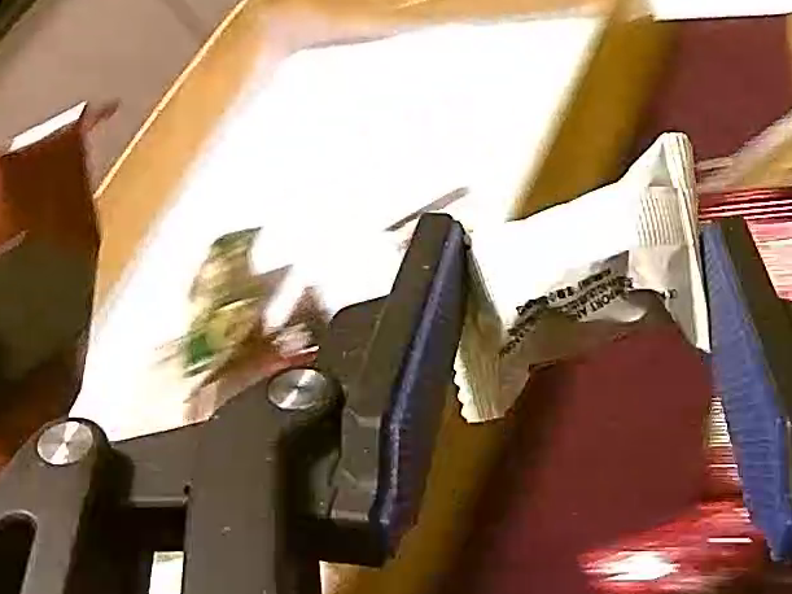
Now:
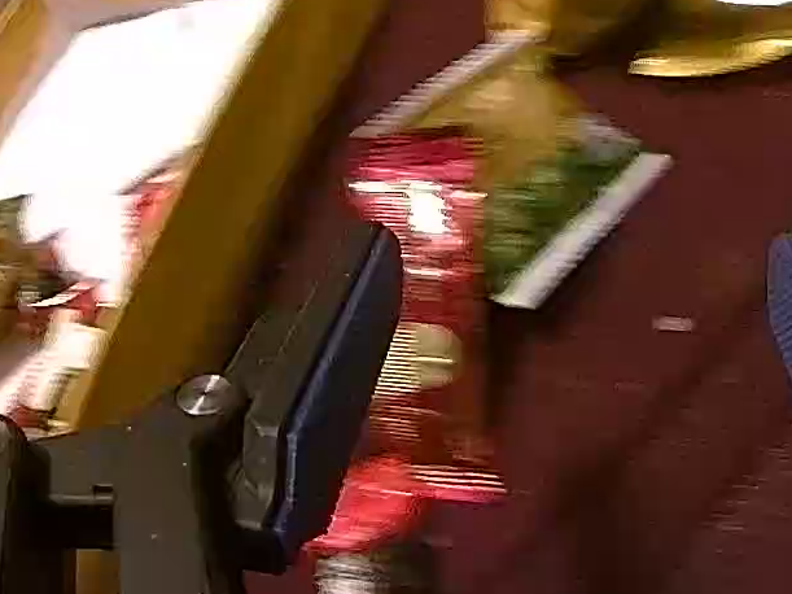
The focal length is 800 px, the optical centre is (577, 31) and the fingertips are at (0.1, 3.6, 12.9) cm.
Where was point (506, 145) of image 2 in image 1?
out of view
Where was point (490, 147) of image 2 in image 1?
out of view
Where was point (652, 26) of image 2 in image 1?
out of view
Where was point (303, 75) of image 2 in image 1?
[604, 121]
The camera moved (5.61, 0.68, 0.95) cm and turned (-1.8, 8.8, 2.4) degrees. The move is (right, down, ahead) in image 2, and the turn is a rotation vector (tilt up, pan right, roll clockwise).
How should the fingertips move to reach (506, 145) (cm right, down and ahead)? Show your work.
Match in image 1: out of view, so can't triangulate
Depth ≈ 17.7 cm
Right of the camera = (x - centre x) × depth / focal length = (506 - 577) × 17.7 / 800 = -1.6 cm
Down from the camera = (y - centre y) × depth / focal length = (145 - 31) × 17.7 / 800 = 2.5 cm
Offset = (right, down, depth) - fingertips = (-1.6, 2.5, 17.7) - (0.1, 3.6, 12.9) = (-1.7, -1.1, 4.8) cm
Would the fingertips close on that exact spot? no
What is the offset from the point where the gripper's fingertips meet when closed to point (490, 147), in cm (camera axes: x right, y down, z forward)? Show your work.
Match in image 1: out of view, so can't triangulate
Depth ≈ 17.6 cm
Right of the camera = (x - centre x) × depth / focal length = (490 - 577) × 17.6 / 800 = -1.9 cm
Down from the camera = (y - centre y) × depth / focal length = (147 - 31) × 17.6 / 800 = 2.6 cm
Offset = (right, down, depth) - fingertips = (-1.9, 2.6, 17.6) - (0.1, 3.6, 12.9) = (-2.0, -1.0, 4.7) cm
Would the fingertips close on that exact spot? no
